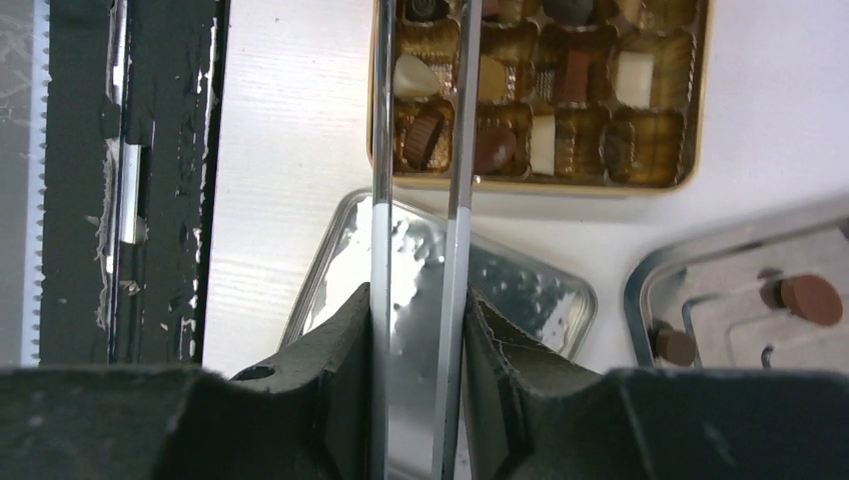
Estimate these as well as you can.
Depth-wise, along the approach, the gold tin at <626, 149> lies in front of the fingers by 4.6 inches.
In the photo, the silver metal tray at <697, 284> is found to the right of the gripper.
Along where the gripper points, the separation between its tips and the silver metal tray at <697, 284> is 3.1 inches.
